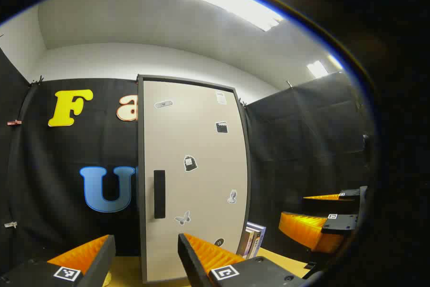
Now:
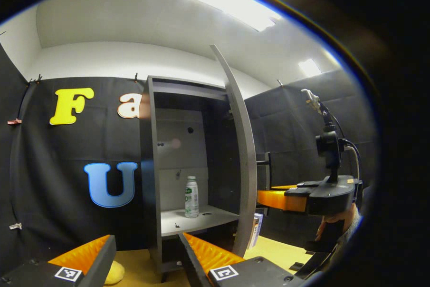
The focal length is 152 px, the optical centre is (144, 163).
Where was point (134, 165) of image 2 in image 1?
[131, 170]
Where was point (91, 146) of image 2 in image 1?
[89, 149]
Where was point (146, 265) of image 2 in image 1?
[133, 273]
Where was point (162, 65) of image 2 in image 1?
[164, 66]
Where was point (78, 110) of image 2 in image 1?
[76, 112]
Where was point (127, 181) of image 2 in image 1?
[123, 186]
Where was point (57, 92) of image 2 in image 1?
[57, 94]
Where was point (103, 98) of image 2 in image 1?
[103, 100]
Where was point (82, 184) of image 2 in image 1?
[78, 187]
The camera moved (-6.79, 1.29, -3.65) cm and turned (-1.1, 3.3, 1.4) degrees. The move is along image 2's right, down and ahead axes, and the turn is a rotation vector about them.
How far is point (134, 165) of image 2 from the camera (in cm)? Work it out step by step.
Same point in image 1: (131, 170)
Lens distortion: small
Without the rotation = (131, 170) rotated by (1.1, -3.3, -1.4) degrees = (122, 168)
Disparity in x = 122 − 134 = -12 px
Pixels from centre = 122 − 144 = -22 px
Depth = (focal length × move right − pixels from centre × move ahead) / disparity = (152 × (-6.79) − (-22) × (-3.65)) / (-12) = (-1032.08 − 80.3) / (-12) = -1112.38 / (-12) = 92.7 cm
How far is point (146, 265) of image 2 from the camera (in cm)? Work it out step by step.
Same point in image 1: (133, 273)
Lens distortion: too large to triangulate
Depth ≈ 64.8 cm
